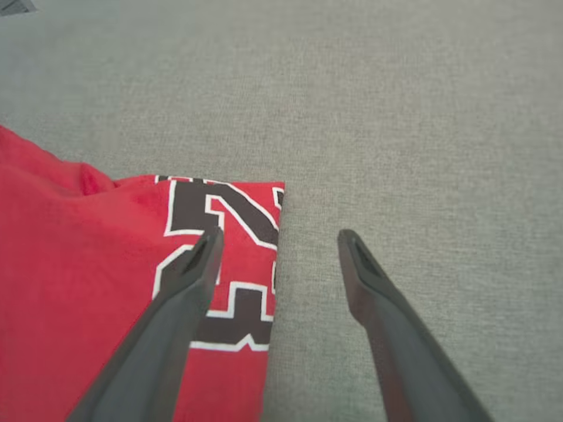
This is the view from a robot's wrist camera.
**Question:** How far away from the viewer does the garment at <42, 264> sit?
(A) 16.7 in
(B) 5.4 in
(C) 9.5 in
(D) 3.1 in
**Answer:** (B)

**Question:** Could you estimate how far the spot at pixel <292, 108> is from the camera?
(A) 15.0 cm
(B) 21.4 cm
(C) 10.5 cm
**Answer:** (B)

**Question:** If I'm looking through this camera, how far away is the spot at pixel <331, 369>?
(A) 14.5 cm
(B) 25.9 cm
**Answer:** (A)

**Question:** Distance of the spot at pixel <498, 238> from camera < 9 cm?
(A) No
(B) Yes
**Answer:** (A)

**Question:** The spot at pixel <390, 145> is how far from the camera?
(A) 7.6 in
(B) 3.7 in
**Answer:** (A)

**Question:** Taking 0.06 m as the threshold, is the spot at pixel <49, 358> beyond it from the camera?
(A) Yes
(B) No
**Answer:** (A)

